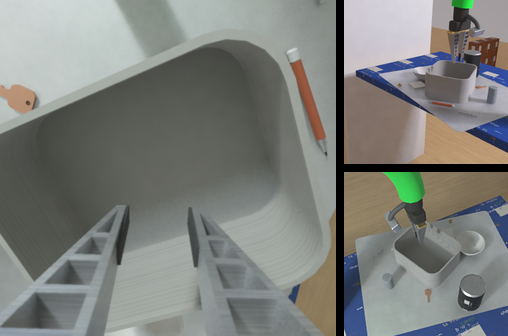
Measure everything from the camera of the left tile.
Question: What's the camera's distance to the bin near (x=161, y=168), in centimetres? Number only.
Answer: 24.2

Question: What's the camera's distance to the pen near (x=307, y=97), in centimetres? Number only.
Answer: 21.3

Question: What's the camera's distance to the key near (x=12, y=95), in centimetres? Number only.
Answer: 22.2

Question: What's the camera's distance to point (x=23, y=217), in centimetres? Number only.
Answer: 19.4

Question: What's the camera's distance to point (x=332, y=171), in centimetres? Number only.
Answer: 24.2

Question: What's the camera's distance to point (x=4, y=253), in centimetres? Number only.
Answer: 28.6

